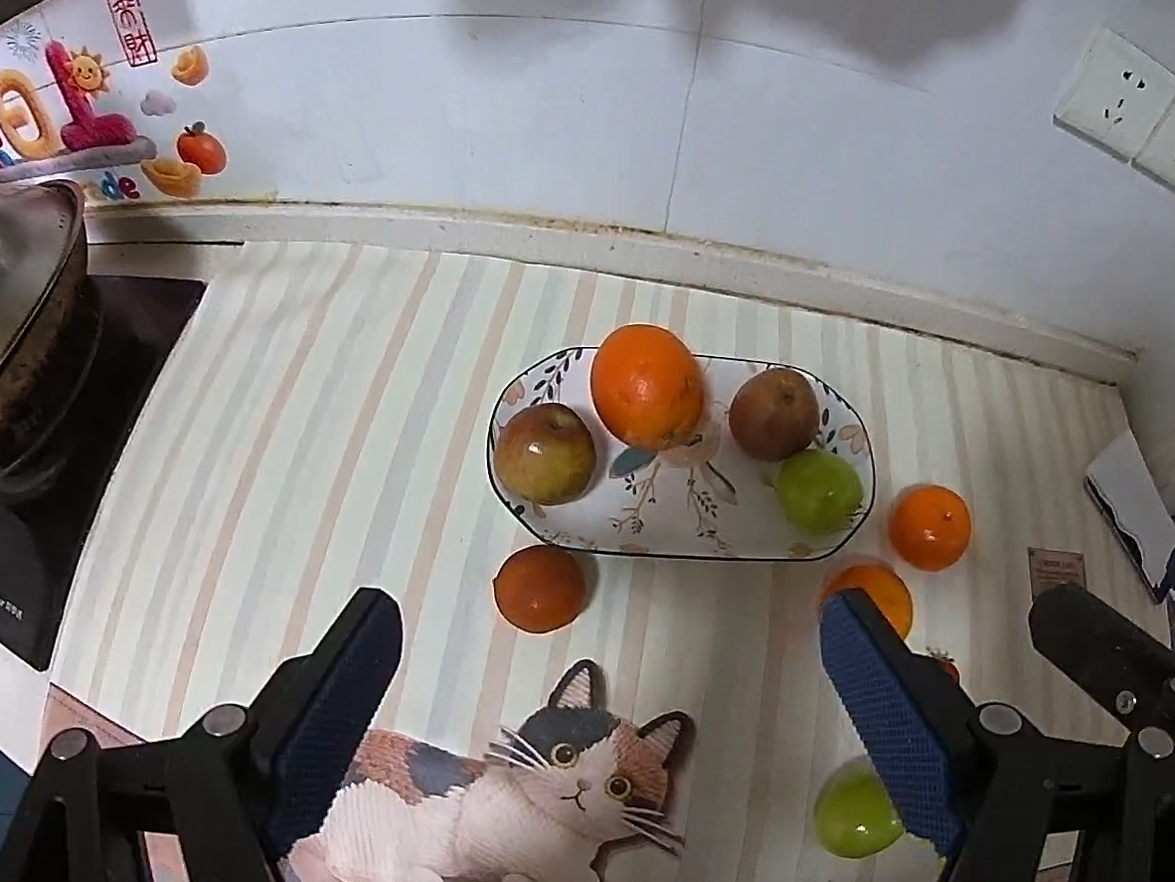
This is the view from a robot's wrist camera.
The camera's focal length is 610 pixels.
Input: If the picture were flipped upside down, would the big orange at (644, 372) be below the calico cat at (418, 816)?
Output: Yes.
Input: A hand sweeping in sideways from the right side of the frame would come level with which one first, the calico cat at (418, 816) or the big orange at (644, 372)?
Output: The big orange.
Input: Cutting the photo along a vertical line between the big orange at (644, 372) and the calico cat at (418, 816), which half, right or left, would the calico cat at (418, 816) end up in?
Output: Left.
